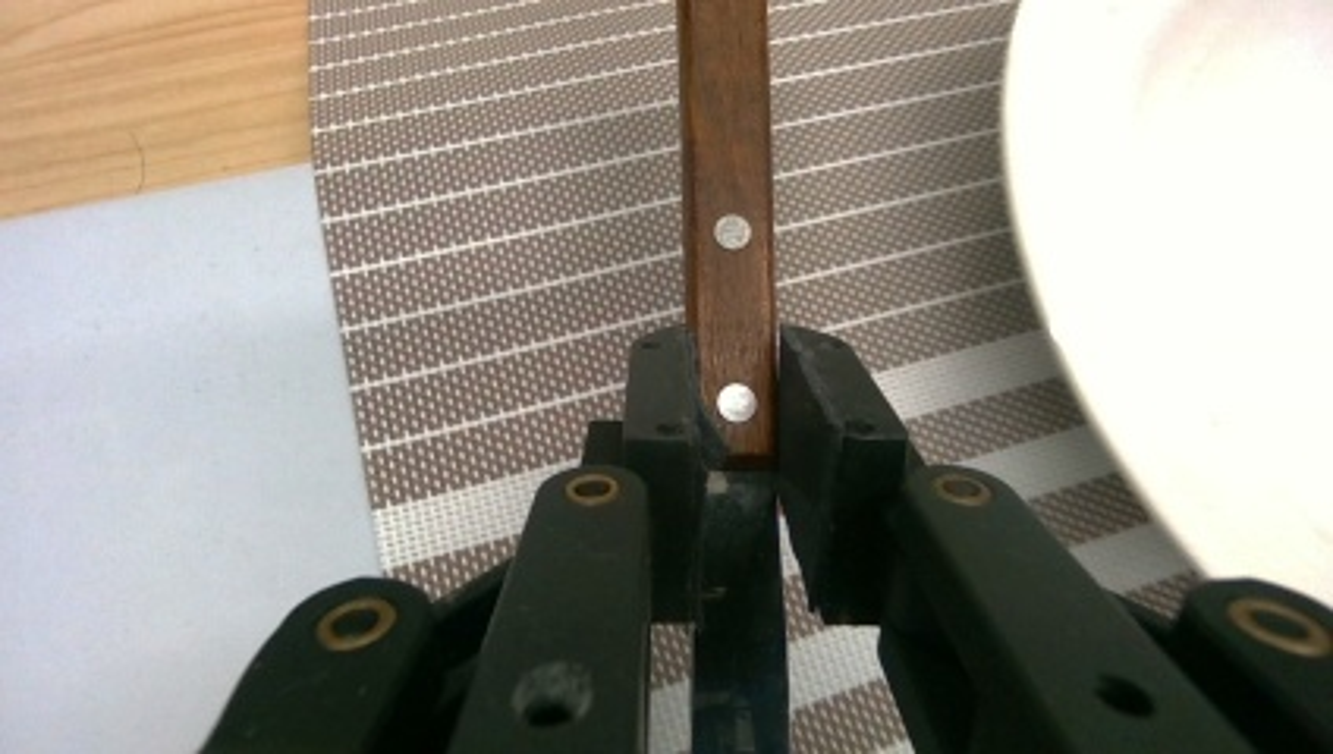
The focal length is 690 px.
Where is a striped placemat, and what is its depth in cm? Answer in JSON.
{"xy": [498, 164], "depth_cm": 15.6}
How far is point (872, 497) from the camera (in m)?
0.08
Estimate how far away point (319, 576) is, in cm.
12.7
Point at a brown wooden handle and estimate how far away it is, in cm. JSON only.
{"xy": [746, 344], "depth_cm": 10.0}
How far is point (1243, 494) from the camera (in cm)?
11.6
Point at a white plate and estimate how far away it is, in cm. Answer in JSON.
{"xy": [1167, 95], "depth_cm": 15.1}
